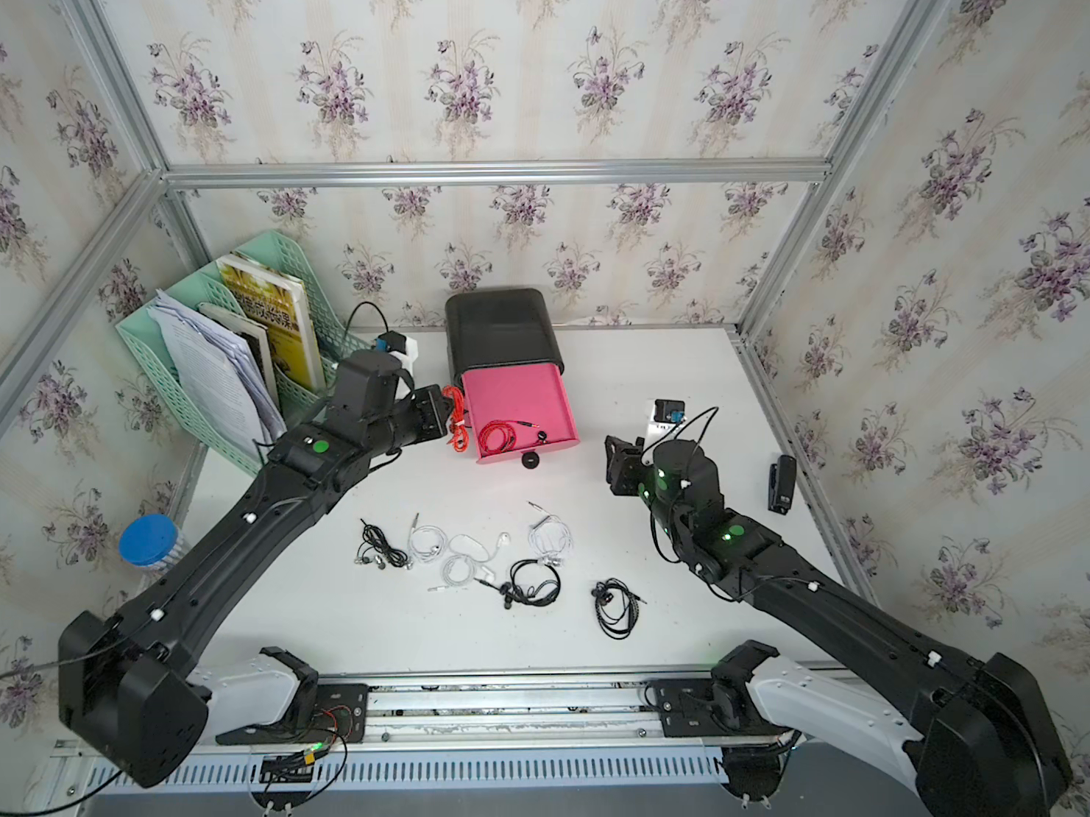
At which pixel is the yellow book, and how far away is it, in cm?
(278, 301), 93.5 cm
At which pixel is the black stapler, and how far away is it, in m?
(781, 474), 0.954 m
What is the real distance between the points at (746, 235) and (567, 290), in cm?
37.5
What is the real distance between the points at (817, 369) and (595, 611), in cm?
65.3
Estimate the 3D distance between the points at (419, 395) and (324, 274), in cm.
60.9
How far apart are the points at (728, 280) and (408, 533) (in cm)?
87.4
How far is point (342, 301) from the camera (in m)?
1.212
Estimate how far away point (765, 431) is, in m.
1.070
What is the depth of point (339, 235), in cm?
108.8
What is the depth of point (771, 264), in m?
1.139
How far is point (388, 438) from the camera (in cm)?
62.2
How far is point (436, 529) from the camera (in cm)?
91.9
